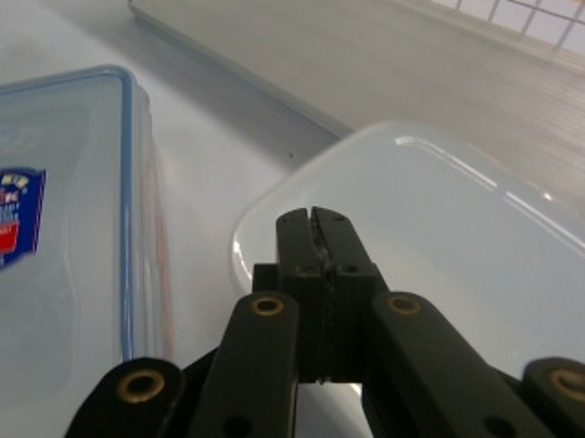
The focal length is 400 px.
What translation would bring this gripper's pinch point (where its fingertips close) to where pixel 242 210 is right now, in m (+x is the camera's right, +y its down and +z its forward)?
(-0.034, -0.011, 0.121)

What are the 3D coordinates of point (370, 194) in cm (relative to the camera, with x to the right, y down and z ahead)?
(4.3, -1.4, 22.6)

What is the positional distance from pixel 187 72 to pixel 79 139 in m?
0.153

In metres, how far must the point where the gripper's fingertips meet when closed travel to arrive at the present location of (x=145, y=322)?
0.067

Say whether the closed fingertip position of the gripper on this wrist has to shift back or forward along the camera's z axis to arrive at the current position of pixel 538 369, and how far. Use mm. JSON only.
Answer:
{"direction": "back", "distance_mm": 54}

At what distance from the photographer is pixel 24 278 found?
14.0 cm

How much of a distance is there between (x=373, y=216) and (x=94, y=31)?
0.997 feet

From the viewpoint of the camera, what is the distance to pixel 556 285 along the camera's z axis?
192 millimetres

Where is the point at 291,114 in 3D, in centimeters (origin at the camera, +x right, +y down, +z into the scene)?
(-0.1, -7.3, 27.6)

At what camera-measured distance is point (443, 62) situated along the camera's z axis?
274mm

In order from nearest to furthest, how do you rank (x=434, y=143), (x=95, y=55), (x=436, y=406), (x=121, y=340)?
1. (x=436, y=406)
2. (x=121, y=340)
3. (x=434, y=143)
4. (x=95, y=55)

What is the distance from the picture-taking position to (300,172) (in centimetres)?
23.5

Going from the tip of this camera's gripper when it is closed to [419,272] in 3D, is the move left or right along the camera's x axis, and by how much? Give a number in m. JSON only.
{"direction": "right", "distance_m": 0.061}

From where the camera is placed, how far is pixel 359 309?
0.080m

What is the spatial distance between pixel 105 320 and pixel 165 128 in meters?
0.175

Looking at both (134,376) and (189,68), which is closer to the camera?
(134,376)

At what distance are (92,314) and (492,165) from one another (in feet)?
0.695

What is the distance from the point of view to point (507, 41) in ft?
0.928

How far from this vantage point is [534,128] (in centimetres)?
23.8

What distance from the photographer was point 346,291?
8.0cm

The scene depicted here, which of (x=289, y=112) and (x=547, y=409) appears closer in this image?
(x=547, y=409)

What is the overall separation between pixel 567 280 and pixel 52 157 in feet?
0.801

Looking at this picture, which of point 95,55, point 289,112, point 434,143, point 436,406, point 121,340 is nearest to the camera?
point 436,406

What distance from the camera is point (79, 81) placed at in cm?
20.0

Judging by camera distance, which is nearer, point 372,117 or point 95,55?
point 372,117

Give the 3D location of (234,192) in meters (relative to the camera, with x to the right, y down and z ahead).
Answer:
(-0.035, -0.016, 0.242)

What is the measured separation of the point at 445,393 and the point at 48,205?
0.162 metres
